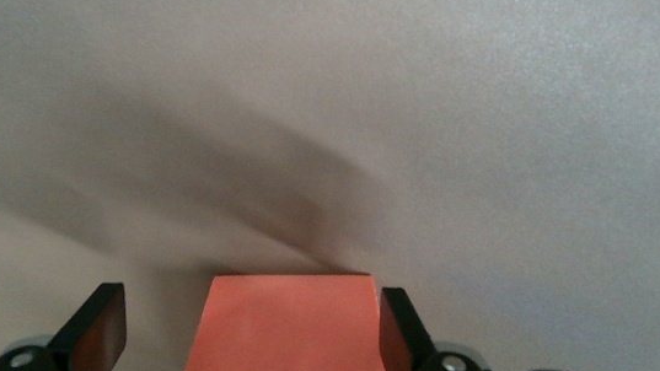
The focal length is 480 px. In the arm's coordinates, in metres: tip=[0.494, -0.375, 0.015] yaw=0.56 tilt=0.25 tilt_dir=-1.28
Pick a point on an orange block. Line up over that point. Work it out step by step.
Orange block: pixel (291, 349)
Where the gripper would land: (252, 314)
Gap right in the image ≈ 0.014 m
Gap up in the image ≈ 0.000 m
Image right, in the arm's axes = (cos(yaw), sin(yaw)) = (cos(0.56), sin(0.56)) = (0.847, 0.531)
Image up, in the arm's axes = (-sin(yaw), cos(yaw)) = (-0.531, 0.847)
Move = gap right × image right + gap up × image up = 0.014 × (0.847, 0.531) + 0.000 × (-0.531, 0.847) = (0.012, 0.007) m
Target = tip + move = (0.494, -0.375) + (0.012, 0.007) = (0.506, -0.368) m
Distance to move = √(0.012² + 0.007²) = 0.014 m
Already lined up (within 0.02 m)? 0.014 < 0.02, so yes
